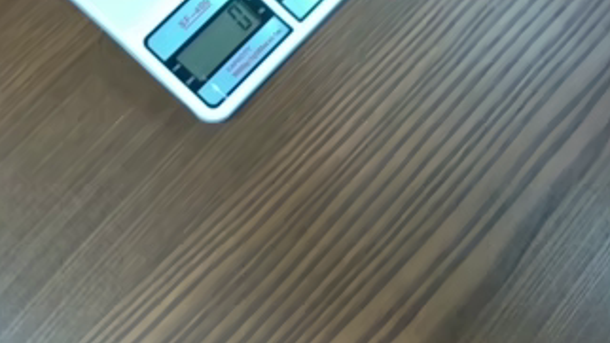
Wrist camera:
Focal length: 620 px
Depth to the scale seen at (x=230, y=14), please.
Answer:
13.5 inches
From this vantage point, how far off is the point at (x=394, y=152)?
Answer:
14.3 inches
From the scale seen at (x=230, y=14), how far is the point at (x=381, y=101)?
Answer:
4.0 inches
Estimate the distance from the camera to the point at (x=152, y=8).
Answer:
13.1 inches
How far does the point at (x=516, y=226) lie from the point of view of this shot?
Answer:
14.4 inches
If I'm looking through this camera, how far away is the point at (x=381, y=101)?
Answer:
14.5 inches
